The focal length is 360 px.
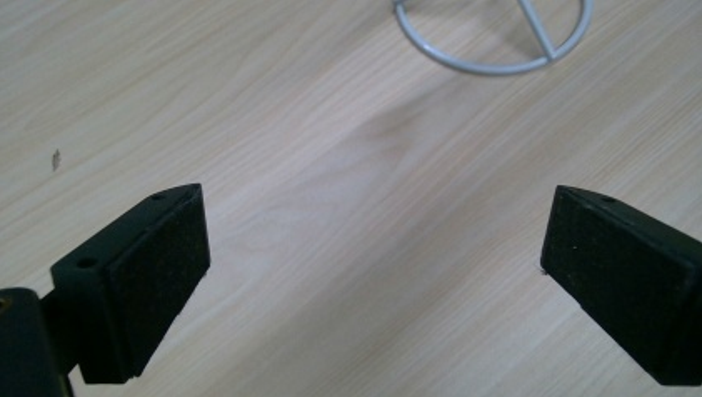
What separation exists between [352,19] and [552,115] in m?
0.156

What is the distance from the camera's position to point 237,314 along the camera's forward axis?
0.204 m

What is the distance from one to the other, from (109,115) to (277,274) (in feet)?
0.560

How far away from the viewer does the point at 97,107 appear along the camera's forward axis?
0.845 ft

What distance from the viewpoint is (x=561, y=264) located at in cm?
9.1

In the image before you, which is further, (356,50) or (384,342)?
(356,50)

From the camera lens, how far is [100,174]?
0.786ft

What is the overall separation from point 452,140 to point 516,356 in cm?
12.8

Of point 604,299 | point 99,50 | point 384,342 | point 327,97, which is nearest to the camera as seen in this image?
point 604,299

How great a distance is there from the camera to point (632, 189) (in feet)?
0.694

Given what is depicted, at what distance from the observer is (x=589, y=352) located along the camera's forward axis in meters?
0.185

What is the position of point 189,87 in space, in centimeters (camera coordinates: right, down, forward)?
(-11.6, -7.9, 25.8)

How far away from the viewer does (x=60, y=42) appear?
0.280 m

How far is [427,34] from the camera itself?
258 millimetres

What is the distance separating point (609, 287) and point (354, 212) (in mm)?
152

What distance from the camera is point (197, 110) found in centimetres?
25.1

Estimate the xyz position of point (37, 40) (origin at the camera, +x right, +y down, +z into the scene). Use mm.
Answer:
(-246, -124, 282)

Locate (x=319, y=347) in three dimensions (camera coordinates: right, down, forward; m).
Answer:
(-0.017, 0.081, 0.195)

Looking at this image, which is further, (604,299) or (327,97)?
(327,97)

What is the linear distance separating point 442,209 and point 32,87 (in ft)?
1.015

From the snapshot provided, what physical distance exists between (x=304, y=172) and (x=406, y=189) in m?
0.065

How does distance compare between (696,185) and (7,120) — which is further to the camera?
(7,120)

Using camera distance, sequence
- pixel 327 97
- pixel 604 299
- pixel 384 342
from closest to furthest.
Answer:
pixel 604 299, pixel 384 342, pixel 327 97
